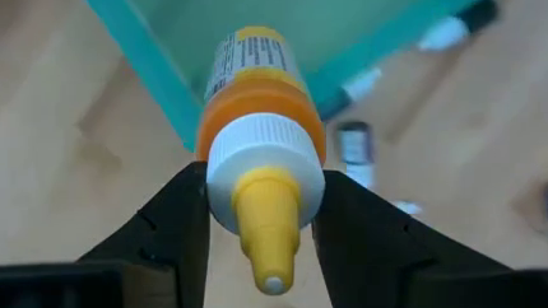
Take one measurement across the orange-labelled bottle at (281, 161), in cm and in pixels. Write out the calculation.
Real span ≈ 2.6 cm
Edge pixels: (207, 161), (323, 161)
Span in pixels = 323 - 207 = 116 px
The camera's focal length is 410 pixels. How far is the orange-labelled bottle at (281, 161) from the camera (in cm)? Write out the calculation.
Distance from the camera = focal length × real span / span in pixels = 410 × 2.6 / 116 = 9.2 cm
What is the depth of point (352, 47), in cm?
26.1
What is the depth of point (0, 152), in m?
0.273
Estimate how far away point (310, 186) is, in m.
0.089
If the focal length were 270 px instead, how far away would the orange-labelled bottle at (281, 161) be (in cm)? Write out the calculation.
Distance from the camera = focal length × real span / span in pixels = 270 × 2.6 / 116 = 6.1 cm
